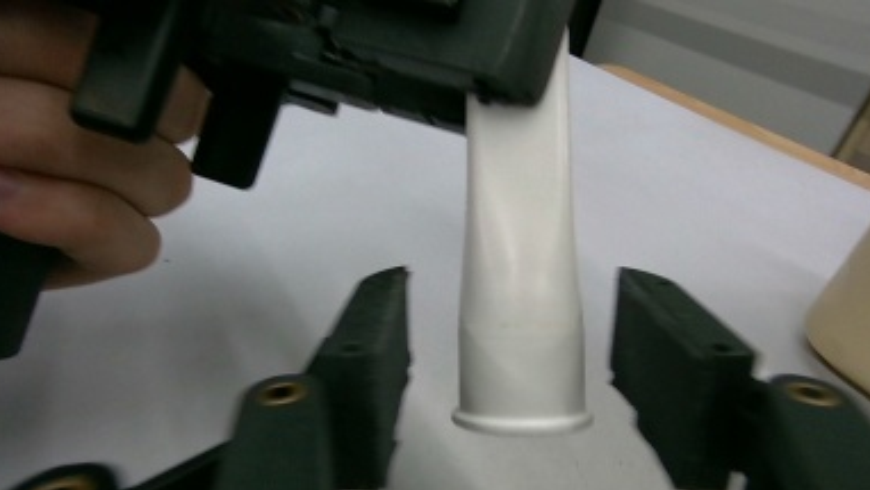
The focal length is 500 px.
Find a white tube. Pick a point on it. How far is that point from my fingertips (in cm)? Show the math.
Where the fingertips would meet: pixel (507, 302), depth ≈ 11.2 cm
White tube: pixel (520, 315), depth ≈ 9.7 cm
Ahead = object depth - fingertip depth = 9.7 - 11.2 = -1.5 cm
Right of the fingertips ≈ 0.1 cm
Down from the fingertips ≈ 0.2 cm
Straight-line distance = √(ahead² + right² + down²) = √((-1.5)² + 0.1² + 0.2²) = 1.5 cm
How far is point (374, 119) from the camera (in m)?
0.37
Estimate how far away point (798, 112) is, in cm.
124.4
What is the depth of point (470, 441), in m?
0.17
